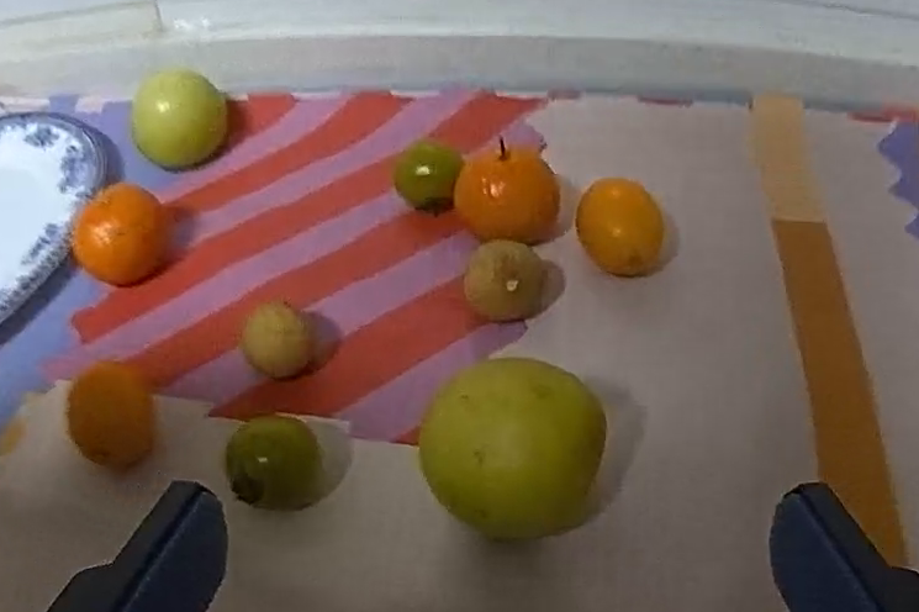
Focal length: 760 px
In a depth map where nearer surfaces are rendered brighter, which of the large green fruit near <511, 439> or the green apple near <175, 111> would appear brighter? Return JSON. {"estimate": "the large green fruit"}
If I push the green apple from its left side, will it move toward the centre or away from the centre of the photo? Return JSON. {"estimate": "toward the centre"}
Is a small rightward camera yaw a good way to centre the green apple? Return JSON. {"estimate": "no"}
